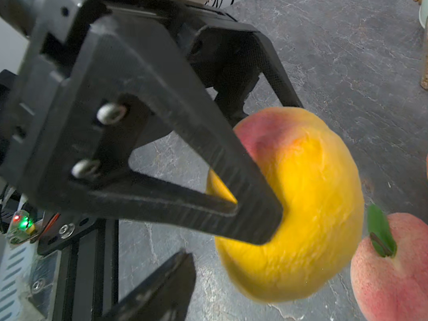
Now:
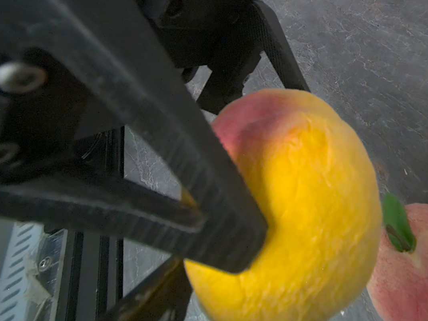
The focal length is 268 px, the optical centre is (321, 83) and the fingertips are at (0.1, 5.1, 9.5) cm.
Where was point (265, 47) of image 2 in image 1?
[265, 72]
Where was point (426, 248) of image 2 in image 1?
[405, 252]
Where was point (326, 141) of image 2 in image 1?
[321, 147]
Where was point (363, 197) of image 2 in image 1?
[349, 187]
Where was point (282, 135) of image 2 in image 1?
[288, 144]
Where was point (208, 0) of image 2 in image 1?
[220, 38]
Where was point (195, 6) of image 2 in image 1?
[210, 44]
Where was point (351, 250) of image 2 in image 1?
[341, 225]
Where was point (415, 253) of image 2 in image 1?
[395, 257]
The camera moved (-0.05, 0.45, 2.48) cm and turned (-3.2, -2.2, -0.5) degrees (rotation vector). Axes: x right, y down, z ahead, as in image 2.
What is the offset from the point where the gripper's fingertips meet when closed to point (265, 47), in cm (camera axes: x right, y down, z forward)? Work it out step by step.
Match in image 1: (265, 72)
Lens distortion: small, but non-square pixels can throw off triangulation
Estimated depth ≈ 14.3 cm
Right of the camera = (x - centre x) × depth / focal length = (265 - 321) × 14.3 / 268 = -3.0 cm
Down from the camera = (y - centre y) × depth / focal length = (47 - 83) × 14.3 / 268 = -1.9 cm
Offset = (right, down, depth) - fingertips = (-3.0, -1.9, 14.3) - (0.1, 5.1, 9.5) = (-3.1, -7.0, 4.8) cm
Between the fingers? no
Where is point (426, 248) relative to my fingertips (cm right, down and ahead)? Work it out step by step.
Match in image 1: (405, 252)
Lens distortion: small
Without the rotation = (405, 252) rotated by (3.2, 2.2, 0.5) degrees = (412, 234)
Shift in x = 412 - 426 = -14 px
Pixels from centre = 412 - 321 = 91 px
Depth = (focal length × move right - pixels from centre × move ahead) / shift = (268 × (-0.05) - 91 × 2.48) / (-14) = (-13.4 - 225.68) / (-14) = -239.08 / (-14) = 17.1 cm
Right of the camera ≈ 6.7 cm
Down from the camera ≈ 9.8 cm
Offset = (right, down, depth) - fingertips = (6.7, 9.8, 17.1) - (0.1, 5.1, 9.5) = (6.6, 4.7, 7.6) cm
Between the fingers? no
